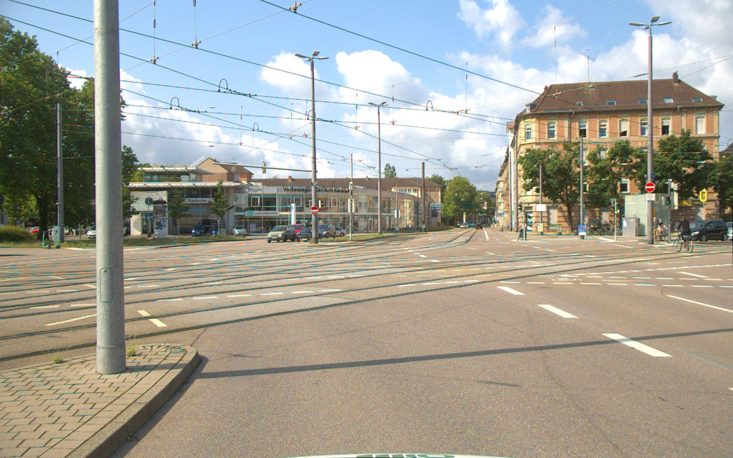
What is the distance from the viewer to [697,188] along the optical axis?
250 feet

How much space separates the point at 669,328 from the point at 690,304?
3.33 metres

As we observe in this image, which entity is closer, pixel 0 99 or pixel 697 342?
pixel 697 342

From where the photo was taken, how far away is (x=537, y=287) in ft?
50.3

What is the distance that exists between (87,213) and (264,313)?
2555 inches

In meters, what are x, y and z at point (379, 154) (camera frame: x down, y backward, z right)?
(-7.71, -69.78, 0.76)

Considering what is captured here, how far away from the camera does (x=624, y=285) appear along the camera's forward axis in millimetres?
16030

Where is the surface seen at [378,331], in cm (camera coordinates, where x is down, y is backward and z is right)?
(150, -919, 9)

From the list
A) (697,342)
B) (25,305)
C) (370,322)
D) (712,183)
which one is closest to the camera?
(697,342)

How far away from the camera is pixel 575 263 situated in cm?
2405

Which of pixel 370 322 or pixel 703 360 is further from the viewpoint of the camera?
pixel 370 322

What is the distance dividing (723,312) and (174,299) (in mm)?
10869

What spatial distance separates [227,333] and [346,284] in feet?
23.7

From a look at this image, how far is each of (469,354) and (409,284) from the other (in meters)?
7.97

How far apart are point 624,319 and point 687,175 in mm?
72526

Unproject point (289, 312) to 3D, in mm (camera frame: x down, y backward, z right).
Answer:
(1485, -11075, -1491)

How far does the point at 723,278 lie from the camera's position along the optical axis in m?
18.2

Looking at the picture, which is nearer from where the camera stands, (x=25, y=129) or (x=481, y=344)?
(x=481, y=344)

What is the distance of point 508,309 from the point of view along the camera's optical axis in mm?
11604

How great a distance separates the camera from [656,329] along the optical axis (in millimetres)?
9650

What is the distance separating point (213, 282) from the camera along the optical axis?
16.9 m

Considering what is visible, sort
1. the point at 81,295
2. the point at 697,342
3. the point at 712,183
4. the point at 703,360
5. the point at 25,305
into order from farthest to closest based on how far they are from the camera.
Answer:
the point at 712,183 → the point at 81,295 → the point at 25,305 → the point at 697,342 → the point at 703,360

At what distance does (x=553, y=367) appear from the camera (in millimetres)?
7104
